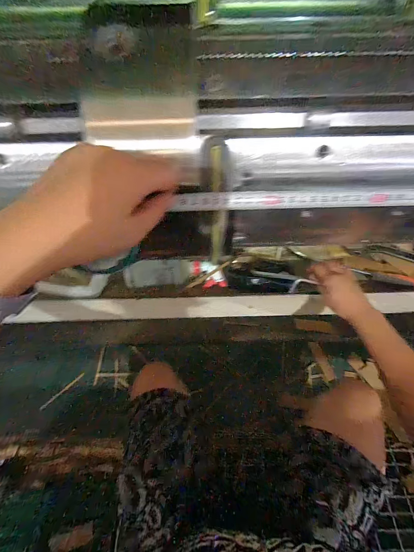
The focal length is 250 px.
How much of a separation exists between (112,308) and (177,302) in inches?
6.09

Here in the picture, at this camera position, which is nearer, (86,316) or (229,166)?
(229,166)

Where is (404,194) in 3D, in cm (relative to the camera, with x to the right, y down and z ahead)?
(18.6, -7.7, 23.2)

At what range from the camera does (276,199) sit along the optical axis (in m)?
0.229

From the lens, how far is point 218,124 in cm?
21.3

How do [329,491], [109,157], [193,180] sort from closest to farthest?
[109,157], [193,180], [329,491]

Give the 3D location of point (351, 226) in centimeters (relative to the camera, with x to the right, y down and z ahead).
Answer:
(36.3, -12.5, 61.6)

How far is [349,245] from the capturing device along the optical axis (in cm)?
62.5

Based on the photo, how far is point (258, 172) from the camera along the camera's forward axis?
23.0 cm

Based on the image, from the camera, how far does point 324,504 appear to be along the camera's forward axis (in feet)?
1.510

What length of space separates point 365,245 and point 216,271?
38.3 centimetres

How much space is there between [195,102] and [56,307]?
48.7cm

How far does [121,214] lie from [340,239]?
611 mm

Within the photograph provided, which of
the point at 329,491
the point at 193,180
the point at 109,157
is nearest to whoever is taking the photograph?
the point at 109,157

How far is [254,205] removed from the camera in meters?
0.229

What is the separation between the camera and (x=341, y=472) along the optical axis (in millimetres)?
477

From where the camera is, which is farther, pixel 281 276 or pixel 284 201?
pixel 281 276

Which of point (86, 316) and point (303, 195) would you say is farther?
point (86, 316)

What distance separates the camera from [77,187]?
0.491 ft

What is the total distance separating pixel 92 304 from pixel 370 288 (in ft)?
2.176

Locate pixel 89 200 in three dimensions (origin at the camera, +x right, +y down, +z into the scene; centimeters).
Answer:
(-7.2, -4.6, 15.0)

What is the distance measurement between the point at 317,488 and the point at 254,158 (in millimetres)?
606

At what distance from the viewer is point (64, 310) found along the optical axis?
53.1cm
